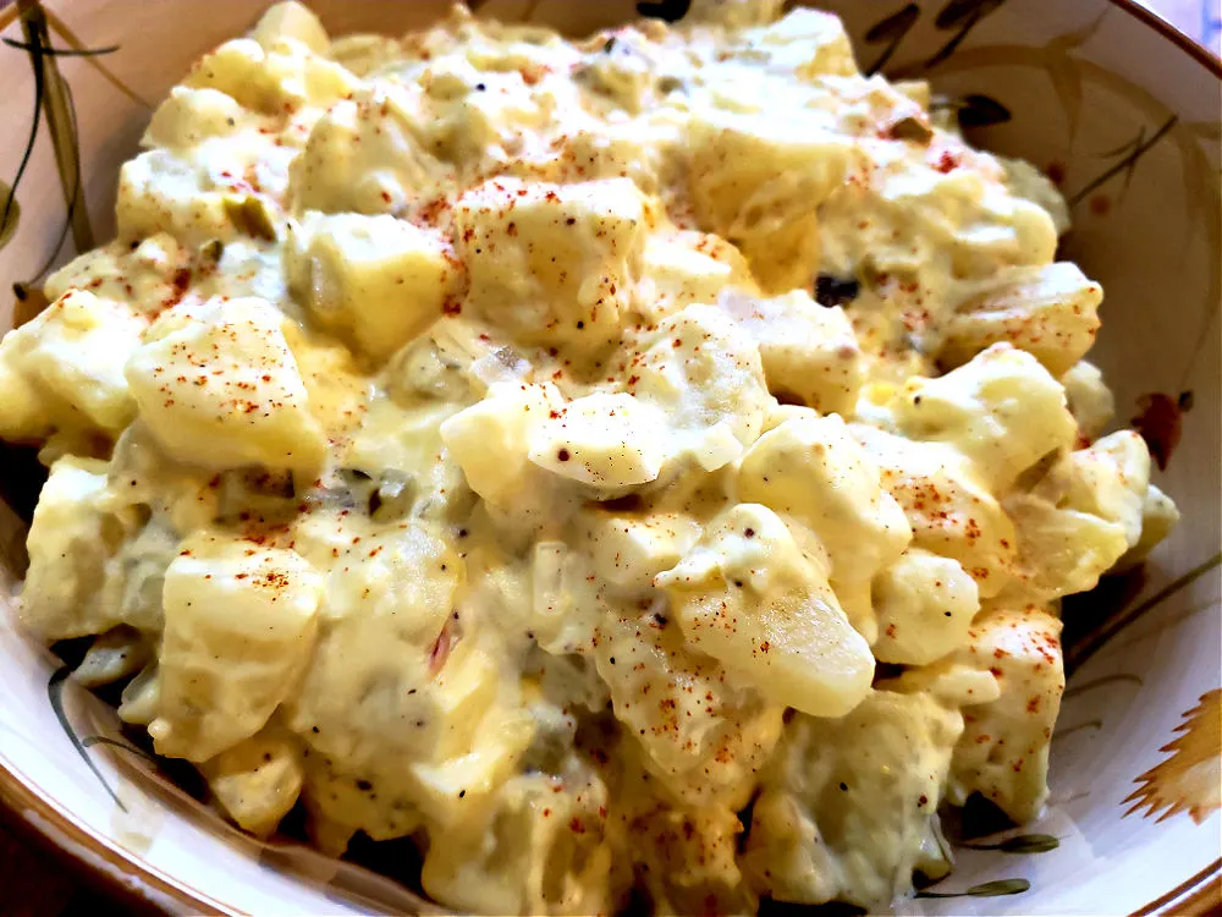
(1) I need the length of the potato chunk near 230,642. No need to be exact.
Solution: 0.03 m
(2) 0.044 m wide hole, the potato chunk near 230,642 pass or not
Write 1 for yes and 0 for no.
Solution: 1
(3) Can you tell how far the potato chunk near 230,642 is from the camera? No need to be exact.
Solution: 0.19 m
